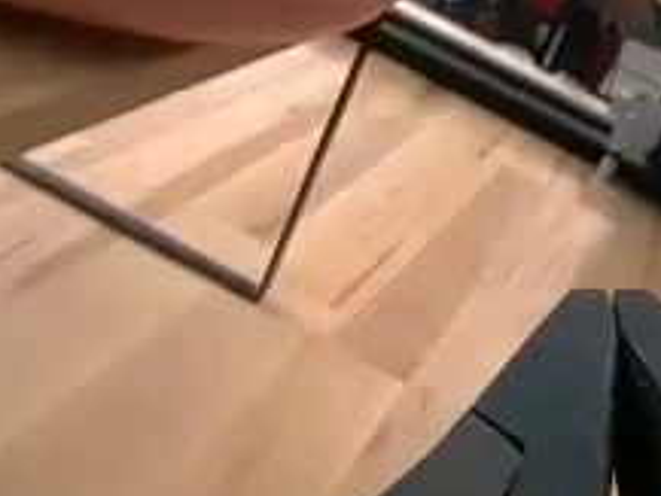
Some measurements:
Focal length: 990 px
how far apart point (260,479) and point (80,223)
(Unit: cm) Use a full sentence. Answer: A string stretched from point (260,479) to point (80,223) would measure 15.3 cm.
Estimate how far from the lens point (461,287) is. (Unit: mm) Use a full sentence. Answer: From the lens, point (461,287) is about 515 mm away.
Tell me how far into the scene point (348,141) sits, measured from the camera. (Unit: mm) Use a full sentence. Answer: Along the camera's viewing axis, point (348,141) is 623 mm out.
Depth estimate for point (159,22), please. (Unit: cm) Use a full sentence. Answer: The z-distance from the camera to point (159,22) is 20.5 cm.
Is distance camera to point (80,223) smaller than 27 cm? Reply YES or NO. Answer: NO
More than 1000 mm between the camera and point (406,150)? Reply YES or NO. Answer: NO
